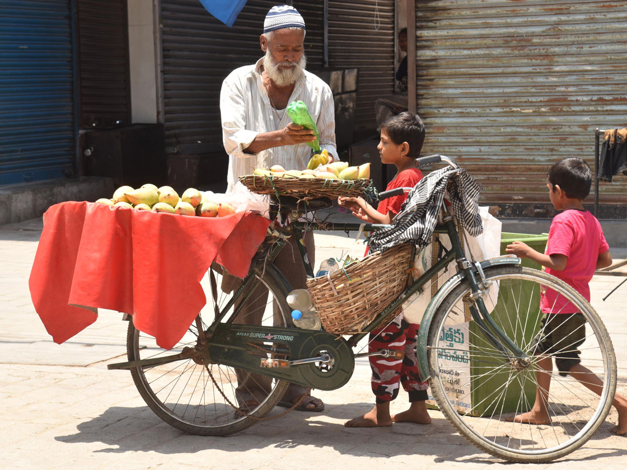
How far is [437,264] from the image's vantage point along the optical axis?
12.1ft

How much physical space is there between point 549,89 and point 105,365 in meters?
6.41

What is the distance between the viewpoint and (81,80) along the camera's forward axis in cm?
1263

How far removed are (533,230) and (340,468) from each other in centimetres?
654

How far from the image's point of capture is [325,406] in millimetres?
4484

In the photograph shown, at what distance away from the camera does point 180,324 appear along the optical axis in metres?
3.74

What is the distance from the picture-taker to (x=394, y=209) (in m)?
3.91

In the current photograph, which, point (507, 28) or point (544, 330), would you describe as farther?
point (507, 28)

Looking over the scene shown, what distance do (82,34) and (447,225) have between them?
10.2m

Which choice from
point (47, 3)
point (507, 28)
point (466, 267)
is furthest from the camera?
point (47, 3)

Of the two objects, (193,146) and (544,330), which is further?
(193,146)

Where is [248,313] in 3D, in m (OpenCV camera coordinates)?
(-0.34, 0.41, 4.25)

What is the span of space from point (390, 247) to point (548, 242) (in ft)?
2.78

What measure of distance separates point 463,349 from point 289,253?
1035 millimetres

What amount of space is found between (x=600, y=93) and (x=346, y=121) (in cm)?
533

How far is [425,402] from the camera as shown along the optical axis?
167 inches

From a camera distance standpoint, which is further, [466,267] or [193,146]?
[193,146]

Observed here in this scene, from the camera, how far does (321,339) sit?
150 inches

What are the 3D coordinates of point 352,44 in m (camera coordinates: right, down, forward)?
(0.79, -3.85, 16.36)

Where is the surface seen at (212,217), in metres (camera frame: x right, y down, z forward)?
(-0.48, -0.08, 3.84)

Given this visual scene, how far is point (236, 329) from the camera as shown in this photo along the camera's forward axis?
396cm

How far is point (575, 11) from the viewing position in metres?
9.20

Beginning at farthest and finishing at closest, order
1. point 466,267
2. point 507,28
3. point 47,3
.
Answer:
point 47,3
point 507,28
point 466,267
